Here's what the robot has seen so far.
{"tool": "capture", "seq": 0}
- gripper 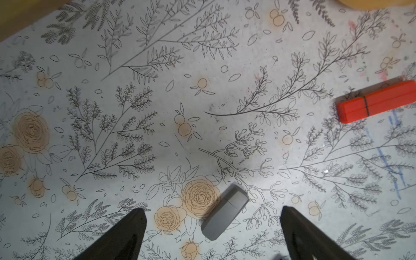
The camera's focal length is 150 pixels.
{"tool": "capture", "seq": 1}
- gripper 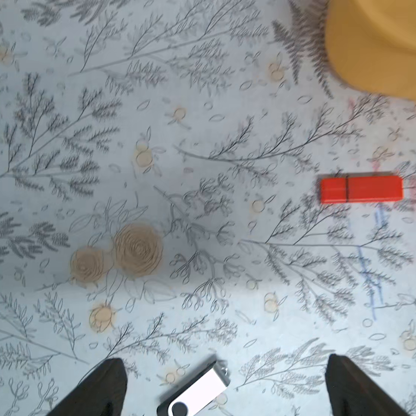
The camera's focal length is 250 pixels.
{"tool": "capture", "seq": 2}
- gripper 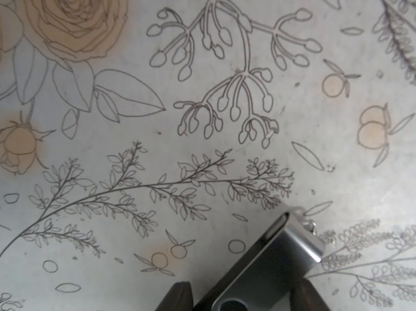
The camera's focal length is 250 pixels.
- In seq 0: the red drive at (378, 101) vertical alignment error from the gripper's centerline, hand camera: Up by 56mm
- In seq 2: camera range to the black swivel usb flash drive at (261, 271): 85mm
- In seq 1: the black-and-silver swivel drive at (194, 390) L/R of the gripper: Left
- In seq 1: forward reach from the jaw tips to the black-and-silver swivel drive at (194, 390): 47mm
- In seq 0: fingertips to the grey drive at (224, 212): 46mm
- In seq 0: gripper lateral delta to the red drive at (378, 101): Right by 132mm
